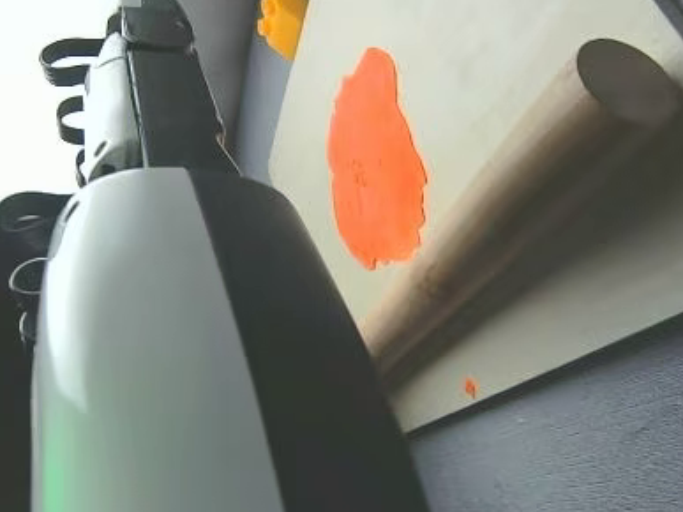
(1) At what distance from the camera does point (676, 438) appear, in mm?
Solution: 163 mm.
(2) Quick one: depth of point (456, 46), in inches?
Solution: 8.1 in.
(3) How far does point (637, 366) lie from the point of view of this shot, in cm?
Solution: 17.0 cm.
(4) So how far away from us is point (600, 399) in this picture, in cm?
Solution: 18.5 cm.
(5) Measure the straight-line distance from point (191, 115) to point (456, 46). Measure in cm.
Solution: 13.4 cm.
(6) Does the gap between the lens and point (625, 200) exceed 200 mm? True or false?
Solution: False.
